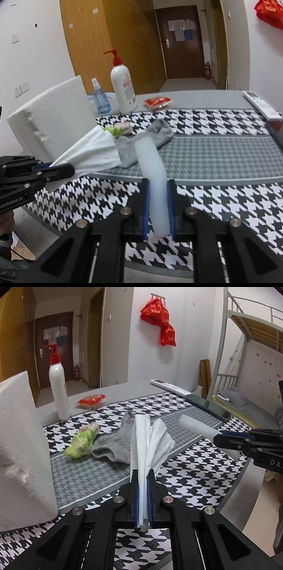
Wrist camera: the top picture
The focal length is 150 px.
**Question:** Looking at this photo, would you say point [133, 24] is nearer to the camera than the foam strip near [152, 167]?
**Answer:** nope

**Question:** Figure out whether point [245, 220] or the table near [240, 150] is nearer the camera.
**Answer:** Point [245, 220] is in front.

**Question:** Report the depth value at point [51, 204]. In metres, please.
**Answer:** It's about 0.216 m away.

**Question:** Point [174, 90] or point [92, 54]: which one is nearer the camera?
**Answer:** Point [92, 54] is in front.

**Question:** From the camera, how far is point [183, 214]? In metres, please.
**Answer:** Somewhere near 0.075 m.

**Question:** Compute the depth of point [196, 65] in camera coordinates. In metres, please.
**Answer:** It's about 3.161 m away.

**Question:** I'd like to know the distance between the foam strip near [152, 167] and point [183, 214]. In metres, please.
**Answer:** Around 0.061 m, point to point.

